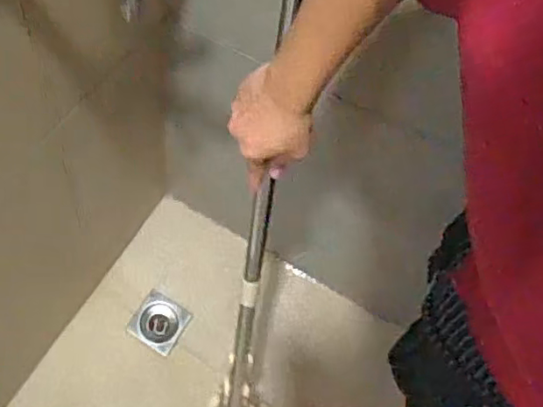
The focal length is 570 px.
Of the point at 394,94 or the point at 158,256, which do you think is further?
the point at 158,256

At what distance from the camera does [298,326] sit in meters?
1.31

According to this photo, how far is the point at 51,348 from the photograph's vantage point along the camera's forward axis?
1.17 m

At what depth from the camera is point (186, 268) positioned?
1.31 metres

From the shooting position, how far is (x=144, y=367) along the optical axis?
1.22 m

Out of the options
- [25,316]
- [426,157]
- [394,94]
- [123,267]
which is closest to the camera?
[394,94]

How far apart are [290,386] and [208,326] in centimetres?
20.1

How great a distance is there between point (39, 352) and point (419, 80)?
2.919 ft

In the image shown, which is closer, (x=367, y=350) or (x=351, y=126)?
(x=351, y=126)

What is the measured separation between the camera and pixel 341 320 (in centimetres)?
131.6

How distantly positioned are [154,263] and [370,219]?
0.52m

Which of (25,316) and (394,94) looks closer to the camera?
(394,94)

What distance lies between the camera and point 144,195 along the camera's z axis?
3.970ft

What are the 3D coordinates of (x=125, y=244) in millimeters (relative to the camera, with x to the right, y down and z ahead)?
(-317, 90, 1237)

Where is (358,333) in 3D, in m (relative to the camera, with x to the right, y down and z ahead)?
(0.174, 0.266, 1.305)

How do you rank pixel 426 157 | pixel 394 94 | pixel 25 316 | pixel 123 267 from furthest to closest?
pixel 123 267 > pixel 25 316 > pixel 426 157 > pixel 394 94

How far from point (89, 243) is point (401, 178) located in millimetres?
635

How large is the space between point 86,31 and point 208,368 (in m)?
0.75

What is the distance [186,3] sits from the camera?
82.5 centimetres

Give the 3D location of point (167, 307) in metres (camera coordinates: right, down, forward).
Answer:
(-0.229, 0.225, 1.274)

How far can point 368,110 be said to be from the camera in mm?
873

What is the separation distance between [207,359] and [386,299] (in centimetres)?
39.2

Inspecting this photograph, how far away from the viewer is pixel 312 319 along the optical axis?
1316mm
